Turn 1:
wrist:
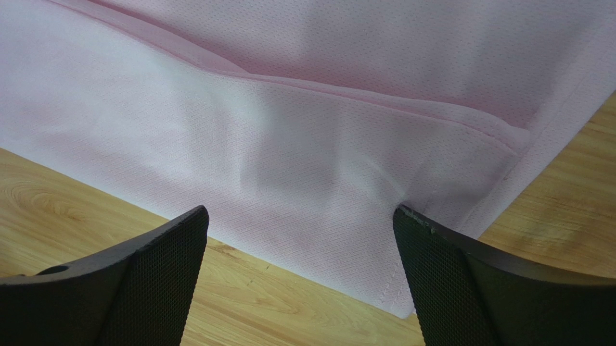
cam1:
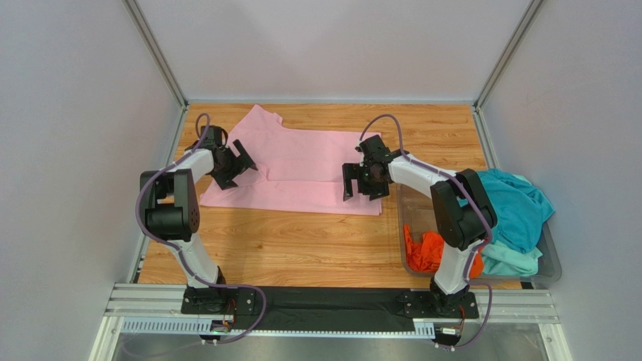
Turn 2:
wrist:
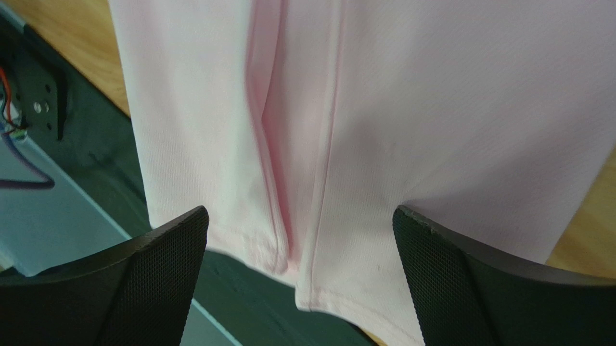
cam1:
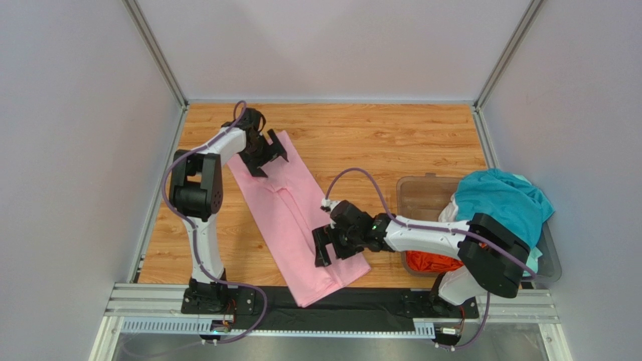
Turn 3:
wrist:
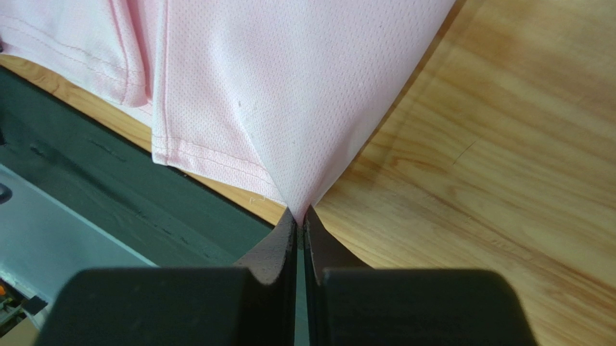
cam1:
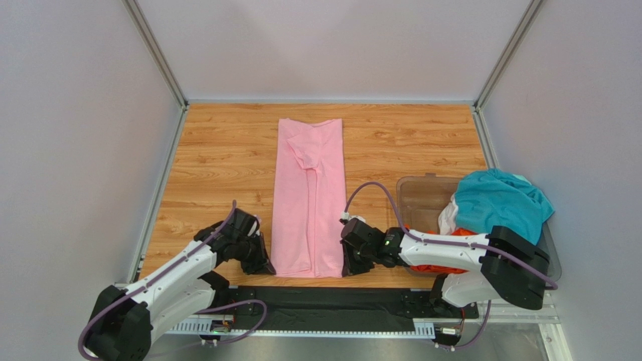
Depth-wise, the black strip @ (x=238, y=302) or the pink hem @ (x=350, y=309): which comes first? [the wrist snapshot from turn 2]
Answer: The nearer one is the pink hem.
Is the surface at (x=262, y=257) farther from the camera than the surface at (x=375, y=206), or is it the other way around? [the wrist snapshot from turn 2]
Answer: It's the surface at (x=262, y=257).
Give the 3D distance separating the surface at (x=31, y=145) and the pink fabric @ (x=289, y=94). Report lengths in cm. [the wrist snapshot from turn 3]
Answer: About 24.4 cm, straight-line.
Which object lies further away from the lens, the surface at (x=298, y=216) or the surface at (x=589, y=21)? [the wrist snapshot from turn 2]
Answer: Probably the surface at (x=298, y=216).
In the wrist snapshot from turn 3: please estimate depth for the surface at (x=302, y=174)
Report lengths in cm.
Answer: Roughly 13.7 cm.
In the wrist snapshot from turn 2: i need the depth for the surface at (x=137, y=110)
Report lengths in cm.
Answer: About 21.7 cm from the camera.
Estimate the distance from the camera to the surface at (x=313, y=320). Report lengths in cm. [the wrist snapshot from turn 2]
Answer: I'd say 21.7 cm.
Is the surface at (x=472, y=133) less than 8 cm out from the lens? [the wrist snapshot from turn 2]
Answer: Nope.
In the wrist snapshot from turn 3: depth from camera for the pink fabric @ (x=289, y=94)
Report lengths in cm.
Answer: That's 12.5 cm.
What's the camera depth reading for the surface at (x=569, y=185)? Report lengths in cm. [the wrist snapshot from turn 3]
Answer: Approximately 10.2 cm.
